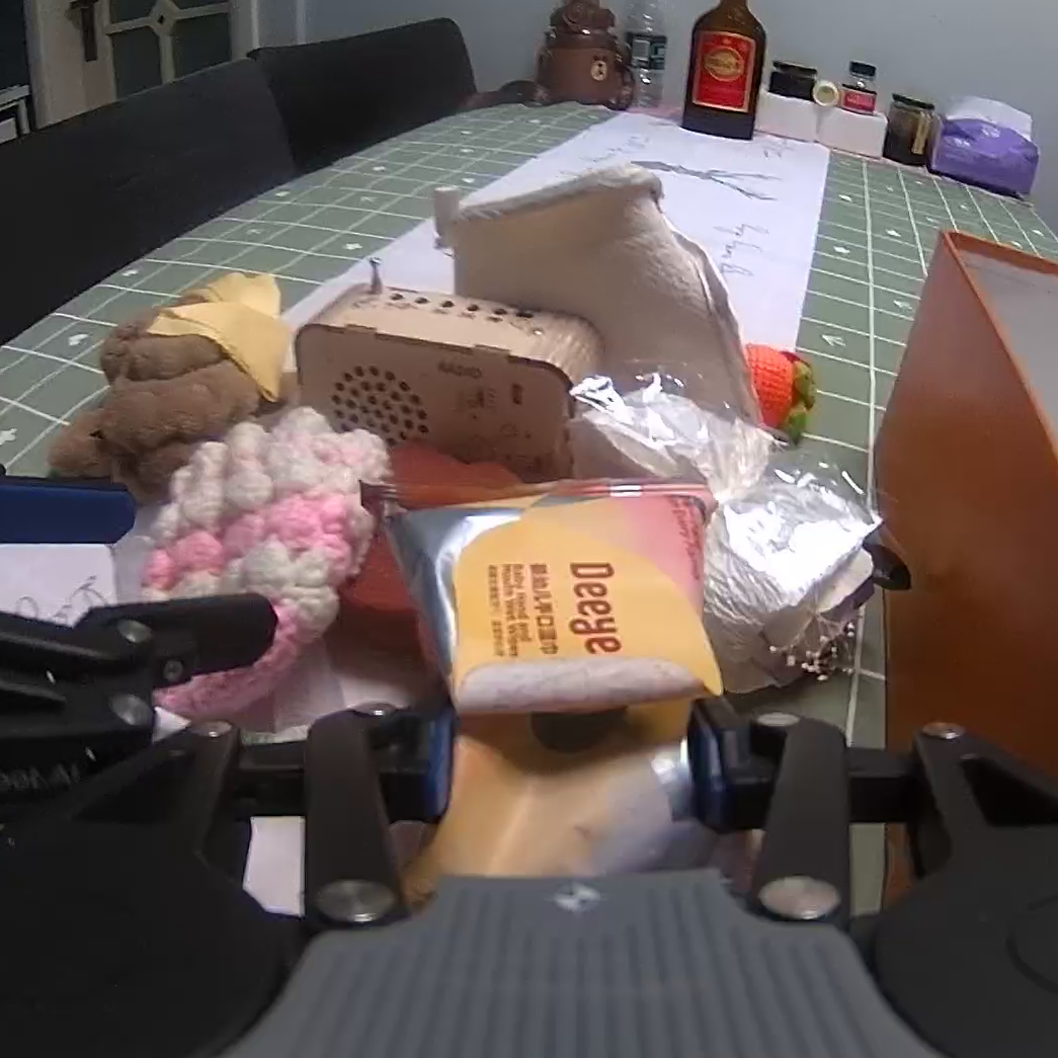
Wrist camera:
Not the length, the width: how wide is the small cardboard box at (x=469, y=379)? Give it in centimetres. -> About 5.8 cm.
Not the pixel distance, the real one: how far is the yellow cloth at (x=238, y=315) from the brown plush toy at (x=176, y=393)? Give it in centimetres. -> About 6.4 cm.
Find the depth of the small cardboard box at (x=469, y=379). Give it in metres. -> About 0.264 m.
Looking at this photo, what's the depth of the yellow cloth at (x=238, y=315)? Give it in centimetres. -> About 31.4 cm.
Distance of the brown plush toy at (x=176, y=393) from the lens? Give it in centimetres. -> About 26.6 cm.
